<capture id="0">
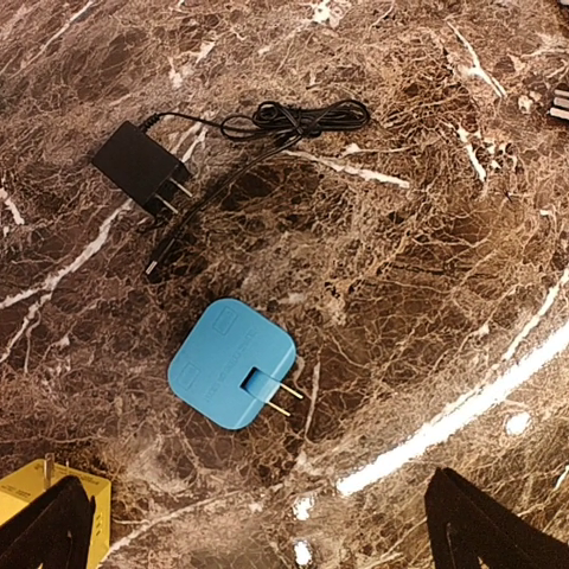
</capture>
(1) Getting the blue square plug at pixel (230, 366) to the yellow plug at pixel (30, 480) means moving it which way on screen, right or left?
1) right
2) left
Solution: 2
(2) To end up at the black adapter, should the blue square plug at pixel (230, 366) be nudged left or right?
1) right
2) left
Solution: 2
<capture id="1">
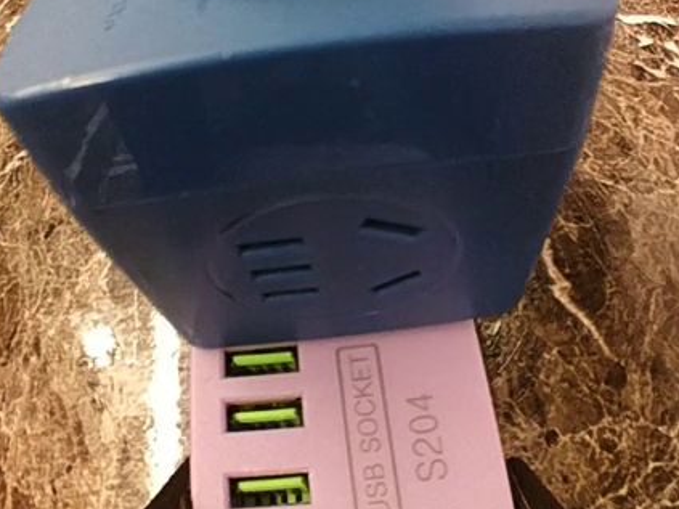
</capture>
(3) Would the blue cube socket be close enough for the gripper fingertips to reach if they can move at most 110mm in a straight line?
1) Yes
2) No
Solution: 1
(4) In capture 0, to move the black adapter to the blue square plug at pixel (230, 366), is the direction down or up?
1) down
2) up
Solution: 1
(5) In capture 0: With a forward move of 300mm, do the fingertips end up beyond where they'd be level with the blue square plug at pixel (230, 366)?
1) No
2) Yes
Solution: 2
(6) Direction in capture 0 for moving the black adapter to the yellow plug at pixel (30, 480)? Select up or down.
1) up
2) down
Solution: 2
